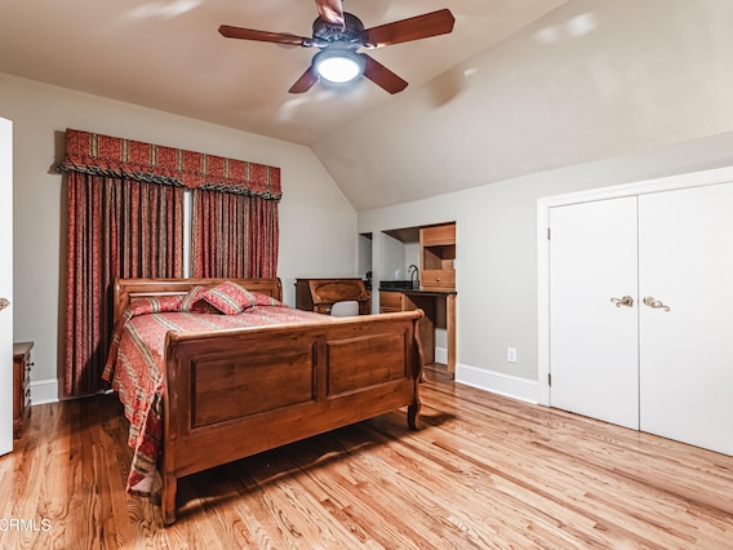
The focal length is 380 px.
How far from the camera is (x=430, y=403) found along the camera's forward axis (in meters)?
3.36

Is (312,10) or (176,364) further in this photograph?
(312,10)

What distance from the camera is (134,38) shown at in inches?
100

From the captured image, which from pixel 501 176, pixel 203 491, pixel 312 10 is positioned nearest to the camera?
pixel 203 491

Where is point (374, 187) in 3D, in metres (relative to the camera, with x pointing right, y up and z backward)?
(0.10, 1.12, -4.88)

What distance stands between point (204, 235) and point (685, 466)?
424 centimetres

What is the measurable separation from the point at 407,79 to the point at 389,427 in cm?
279

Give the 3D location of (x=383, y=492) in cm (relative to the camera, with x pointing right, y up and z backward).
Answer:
(9, -113, -197)

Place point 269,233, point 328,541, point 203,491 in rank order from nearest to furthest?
point 328,541 < point 203,491 < point 269,233

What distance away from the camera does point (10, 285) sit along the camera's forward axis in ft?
7.34

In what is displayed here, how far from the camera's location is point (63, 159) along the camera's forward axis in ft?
10.6

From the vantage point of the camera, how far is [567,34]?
2451 millimetres

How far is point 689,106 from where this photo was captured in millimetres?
2497

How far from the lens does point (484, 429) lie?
111 inches

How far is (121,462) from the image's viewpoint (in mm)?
2172

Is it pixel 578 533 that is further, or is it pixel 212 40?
pixel 212 40

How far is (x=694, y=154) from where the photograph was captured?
2.63 m

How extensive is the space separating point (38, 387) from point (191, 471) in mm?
2403

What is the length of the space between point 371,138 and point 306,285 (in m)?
1.88

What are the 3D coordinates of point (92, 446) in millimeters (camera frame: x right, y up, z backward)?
(-1788, -1113, -2376)

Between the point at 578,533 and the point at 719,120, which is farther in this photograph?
the point at 719,120

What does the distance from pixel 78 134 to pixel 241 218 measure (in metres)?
1.62

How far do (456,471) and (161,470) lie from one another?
1.56 metres
